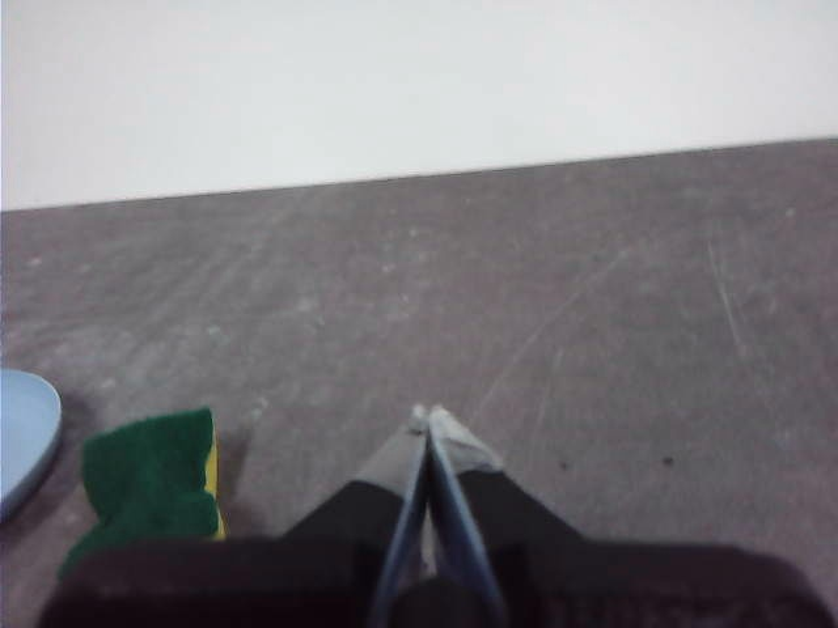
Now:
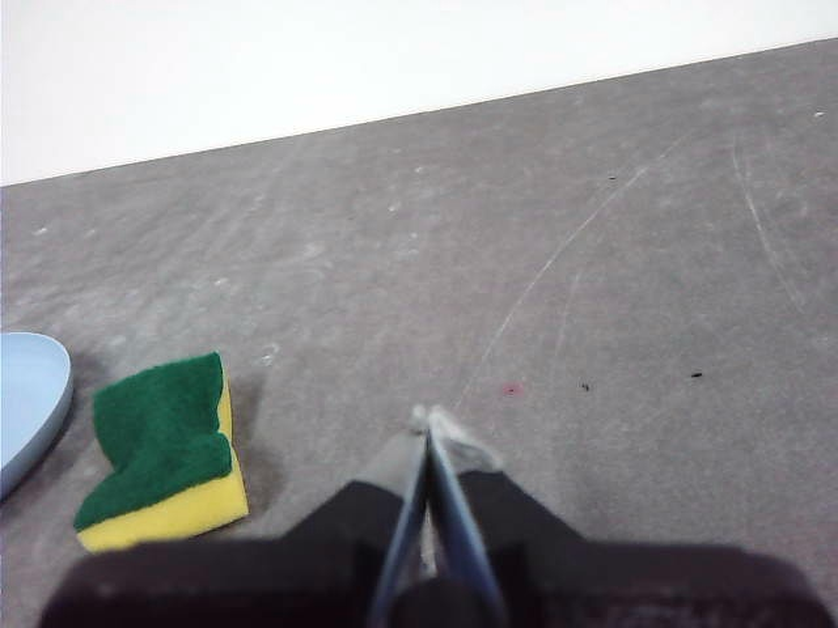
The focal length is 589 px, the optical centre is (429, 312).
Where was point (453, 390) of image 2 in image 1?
hidden
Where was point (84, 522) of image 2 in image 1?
hidden
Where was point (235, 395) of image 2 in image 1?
[221, 450]
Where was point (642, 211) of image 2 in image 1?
[622, 293]
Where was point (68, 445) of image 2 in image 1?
[51, 489]
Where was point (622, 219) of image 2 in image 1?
[604, 299]
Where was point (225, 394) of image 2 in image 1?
[213, 450]
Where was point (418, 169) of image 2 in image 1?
[412, 232]
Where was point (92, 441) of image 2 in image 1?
[76, 487]
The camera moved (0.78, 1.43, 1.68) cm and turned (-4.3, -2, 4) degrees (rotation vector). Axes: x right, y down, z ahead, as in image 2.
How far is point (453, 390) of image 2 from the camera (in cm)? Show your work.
Match in image 1: hidden, so can't triangulate
Depth ≈ 31.6 cm
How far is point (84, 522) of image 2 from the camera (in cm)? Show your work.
Match in image 1: hidden, so can't triangulate
Depth ≈ 24.4 cm
